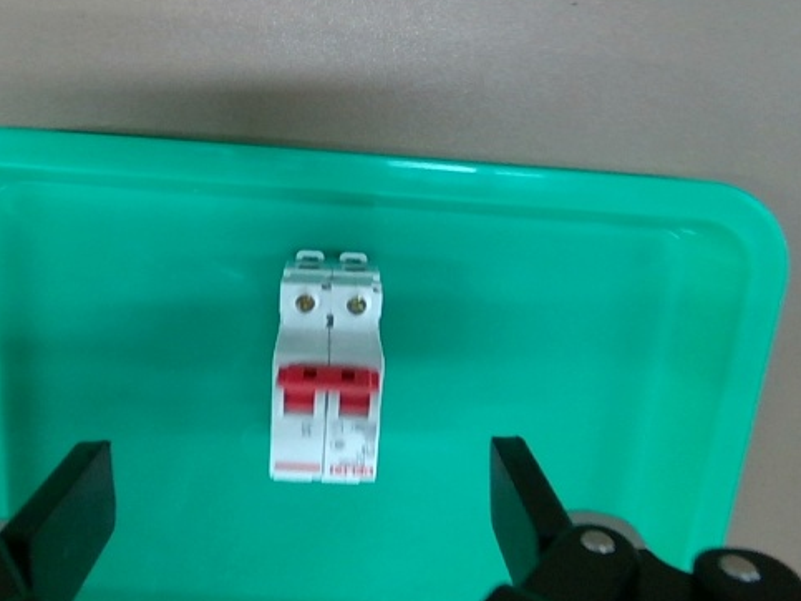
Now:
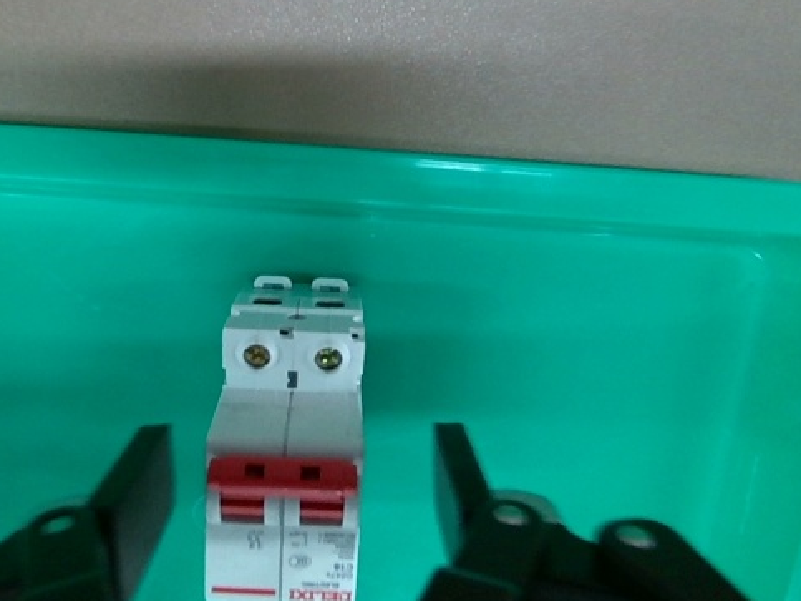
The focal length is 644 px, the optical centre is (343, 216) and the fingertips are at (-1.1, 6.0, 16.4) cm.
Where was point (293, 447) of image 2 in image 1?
[335, 361]
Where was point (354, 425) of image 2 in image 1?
[376, 350]
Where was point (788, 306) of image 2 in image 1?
[700, 274]
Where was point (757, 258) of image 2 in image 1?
[676, 238]
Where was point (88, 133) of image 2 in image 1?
[172, 142]
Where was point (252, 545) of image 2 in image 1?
[304, 434]
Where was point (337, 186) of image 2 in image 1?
[362, 182]
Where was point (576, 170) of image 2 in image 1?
[540, 171]
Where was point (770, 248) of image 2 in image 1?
[685, 230]
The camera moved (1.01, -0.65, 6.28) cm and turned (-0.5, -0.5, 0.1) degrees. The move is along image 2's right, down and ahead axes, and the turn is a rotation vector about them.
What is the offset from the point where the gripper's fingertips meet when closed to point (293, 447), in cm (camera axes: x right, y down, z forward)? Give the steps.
In image 1: (335, 361)
Lens distortion: small
Corrected for the turn = (335, 361) rotated by (0.5, 0.5, -0.1) degrees = (341, 355)
Disparity in y = 355 - 447 = -92 px
Pixels from centre = 355 - 216 = 139 px
Depth = (focal length * move down - pixels from centre * move ahead) / disparity = (644 * (-0.65) - 139 * 6.28) / (-92) = (-418.6 - 872.92) / (-92) = -1291.52 / (-92) = 14.0 cm
Right of the camera = (x - centre x) * depth / focal length = (293 - 343) * 14.0 / 644 = -1.1 cm
Down from the camera = (y - centre y) * depth / focal length = (447 - 216) * 14.0 / 644 = 5.0 cm
From the fingertips = (right, down, depth) - fingertips = (-1.1, 5.0, 14.0) - (-1.1, 6.0, 16.4) = (0.0, -1.0, -2.4) cm
Is that point where the fingertips would close? maybe
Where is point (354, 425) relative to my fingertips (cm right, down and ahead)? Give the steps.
In image 1: (376, 350)
Lens distortion: small
Corrected for the turn = (376, 350) rotated by (0.5, 0.5, -0.1) degrees = (382, 344)
Disparity in y = 344 - 425 = -81 px
Pixels from centre = 344 - 216 = 128 px
Depth = (focal length * move down - pixels from centre * move ahead) / disparity = (644 * (-0.65) - 128 * 6.28) / (-81) = (-418.6 - 803.84) / (-81) = -1222.44 / (-81) = 15.1 cm
Right of the camera = (x - centre x) * depth / focal length = (354 - 343) * 15.1 / 644 = 0.3 cm
Down from the camera = (y - centre y) * depth / focal length = (425 - 216) * 15.1 / 644 = 4.9 cm
From the fingertips = (right, down, depth) - fingertips = (0.3, 4.9, 15.1) - (-1.1, 6.0, 16.4) = (1.4, -1.1, -1.3) cm
Is that point where the fingertips would close? maybe
